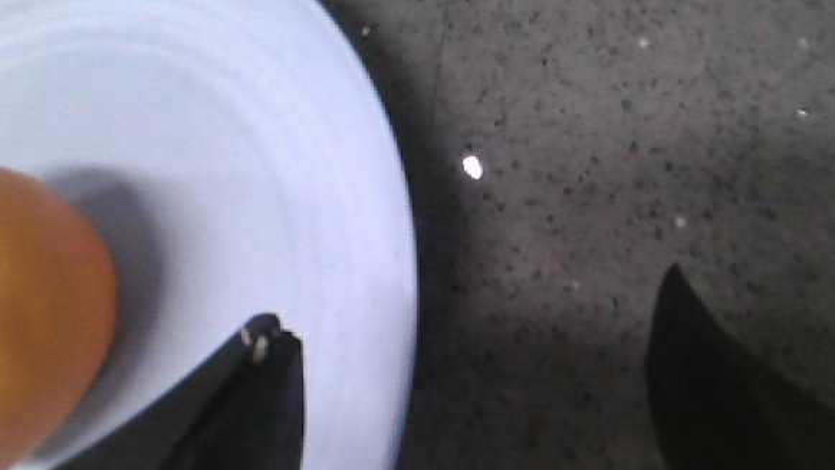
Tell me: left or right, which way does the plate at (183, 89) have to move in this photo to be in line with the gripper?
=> right
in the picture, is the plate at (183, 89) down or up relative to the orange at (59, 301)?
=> up
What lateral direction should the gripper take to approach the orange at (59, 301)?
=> left
